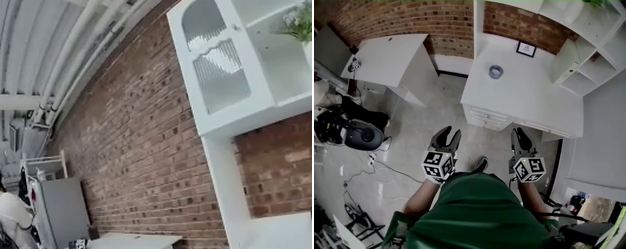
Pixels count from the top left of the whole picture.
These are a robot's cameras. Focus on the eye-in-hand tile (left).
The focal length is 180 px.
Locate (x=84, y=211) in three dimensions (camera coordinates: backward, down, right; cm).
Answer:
(-220.0, 109.6, -100.2)

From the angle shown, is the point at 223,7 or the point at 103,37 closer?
the point at 223,7

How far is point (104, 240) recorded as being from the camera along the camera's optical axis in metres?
1.569

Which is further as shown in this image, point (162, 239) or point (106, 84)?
point (106, 84)

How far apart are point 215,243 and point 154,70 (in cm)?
134.3

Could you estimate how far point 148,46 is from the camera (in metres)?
1.549

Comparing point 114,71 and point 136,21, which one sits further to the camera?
point 114,71

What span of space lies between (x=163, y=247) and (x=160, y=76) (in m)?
1.215

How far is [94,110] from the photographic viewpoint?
2223 mm

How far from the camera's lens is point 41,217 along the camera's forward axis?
1.987 m

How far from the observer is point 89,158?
2292 mm

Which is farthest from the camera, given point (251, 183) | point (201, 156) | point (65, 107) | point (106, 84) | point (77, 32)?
point (65, 107)

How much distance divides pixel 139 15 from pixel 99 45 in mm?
478

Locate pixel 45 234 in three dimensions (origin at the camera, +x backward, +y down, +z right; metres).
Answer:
(-1.902, 1.254, -1.471)

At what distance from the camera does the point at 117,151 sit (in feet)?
5.807

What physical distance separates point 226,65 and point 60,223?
240.8 cm

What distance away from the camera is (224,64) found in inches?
25.15

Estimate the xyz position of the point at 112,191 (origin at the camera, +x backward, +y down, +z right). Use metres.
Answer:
(-1.827, 0.686, -0.478)

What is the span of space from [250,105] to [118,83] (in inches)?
58.77

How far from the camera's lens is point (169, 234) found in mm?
1199

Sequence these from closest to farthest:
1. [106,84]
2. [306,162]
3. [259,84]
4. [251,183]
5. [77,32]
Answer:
[259,84] < [306,162] < [251,183] < [77,32] < [106,84]

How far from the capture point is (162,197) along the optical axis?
127.6 cm

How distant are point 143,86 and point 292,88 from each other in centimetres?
112.1
